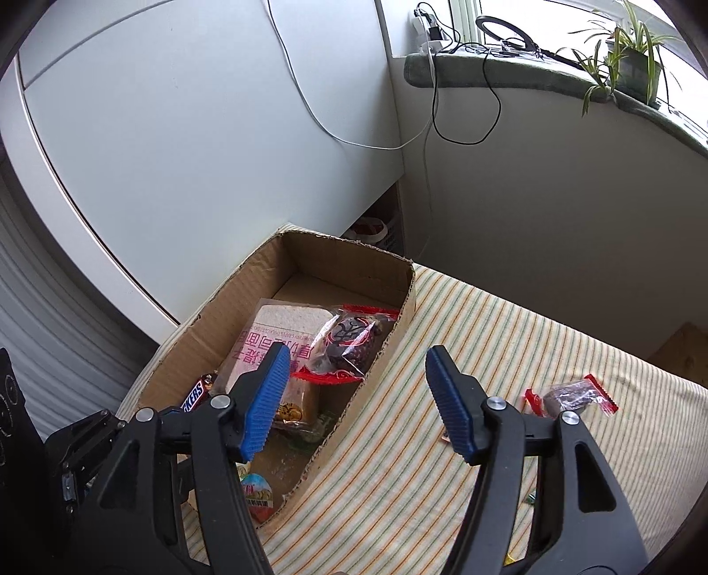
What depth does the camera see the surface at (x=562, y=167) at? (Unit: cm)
roughly 39.1 cm
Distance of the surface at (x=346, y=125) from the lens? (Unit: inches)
roughly 17.9 in
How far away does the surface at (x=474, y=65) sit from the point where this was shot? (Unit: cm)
roughly 36.6 cm
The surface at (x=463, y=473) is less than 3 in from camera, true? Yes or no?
no
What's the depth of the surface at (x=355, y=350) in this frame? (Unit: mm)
roughly 182 mm
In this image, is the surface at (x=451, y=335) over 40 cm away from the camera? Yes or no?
no
